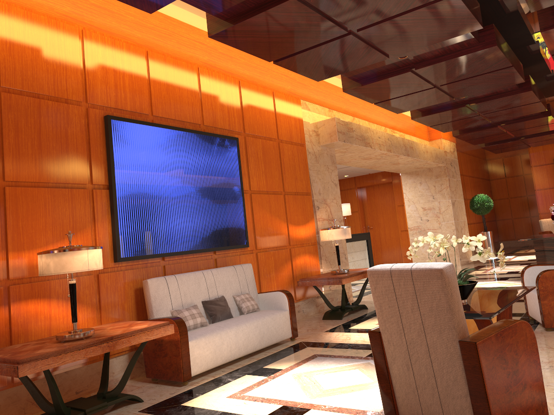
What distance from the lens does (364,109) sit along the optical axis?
397 inches

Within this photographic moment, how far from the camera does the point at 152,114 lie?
209 inches

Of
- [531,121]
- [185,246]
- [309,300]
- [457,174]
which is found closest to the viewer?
[185,246]

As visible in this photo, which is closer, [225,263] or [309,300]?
[225,263]

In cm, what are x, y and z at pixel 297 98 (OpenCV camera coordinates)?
(34, -148, 791)

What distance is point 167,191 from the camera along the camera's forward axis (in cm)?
522

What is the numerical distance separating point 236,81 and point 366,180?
10026 millimetres

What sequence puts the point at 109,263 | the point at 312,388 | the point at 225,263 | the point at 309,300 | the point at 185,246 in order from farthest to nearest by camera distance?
1. the point at 309,300
2. the point at 225,263
3. the point at 185,246
4. the point at 109,263
5. the point at 312,388

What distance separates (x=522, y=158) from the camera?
18.2 meters

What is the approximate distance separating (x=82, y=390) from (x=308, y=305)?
3779 millimetres

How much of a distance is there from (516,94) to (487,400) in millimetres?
7428

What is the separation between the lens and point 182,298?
4838mm

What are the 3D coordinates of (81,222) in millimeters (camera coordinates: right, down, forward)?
(-1793, 317, 4396)

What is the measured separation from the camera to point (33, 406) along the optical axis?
12.7ft

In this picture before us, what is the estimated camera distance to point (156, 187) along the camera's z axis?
510cm

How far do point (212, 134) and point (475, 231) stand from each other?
41.1 ft

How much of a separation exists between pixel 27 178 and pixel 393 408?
3351mm

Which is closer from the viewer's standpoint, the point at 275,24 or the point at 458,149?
the point at 275,24

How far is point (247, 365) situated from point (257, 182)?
105 inches

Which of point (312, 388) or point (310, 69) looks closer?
point (312, 388)

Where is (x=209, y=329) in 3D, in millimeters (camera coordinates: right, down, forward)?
(-649, 1366, 4622)

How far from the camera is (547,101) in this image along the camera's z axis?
13.1 m

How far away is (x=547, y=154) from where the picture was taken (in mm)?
15833
